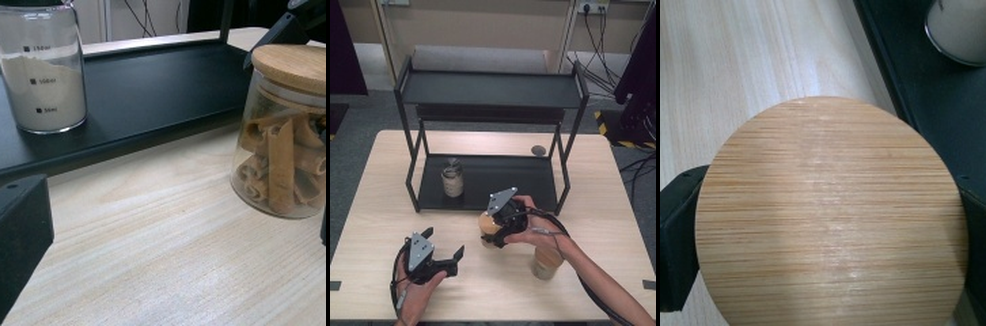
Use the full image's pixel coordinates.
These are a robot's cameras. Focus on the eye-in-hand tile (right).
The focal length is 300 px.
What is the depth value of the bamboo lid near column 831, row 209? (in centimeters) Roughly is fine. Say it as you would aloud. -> Seven centimetres
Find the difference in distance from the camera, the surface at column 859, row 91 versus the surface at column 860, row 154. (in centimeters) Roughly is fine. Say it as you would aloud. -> Seventeen centimetres
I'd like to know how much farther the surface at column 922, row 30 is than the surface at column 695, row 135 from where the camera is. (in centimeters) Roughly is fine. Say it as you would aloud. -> Five centimetres
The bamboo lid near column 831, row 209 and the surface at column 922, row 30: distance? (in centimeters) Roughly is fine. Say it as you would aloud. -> Twenty-four centimetres
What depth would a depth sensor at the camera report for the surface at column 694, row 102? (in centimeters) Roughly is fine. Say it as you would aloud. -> Twenty-two centimetres
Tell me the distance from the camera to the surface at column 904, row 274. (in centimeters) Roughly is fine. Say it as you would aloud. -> Eight centimetres
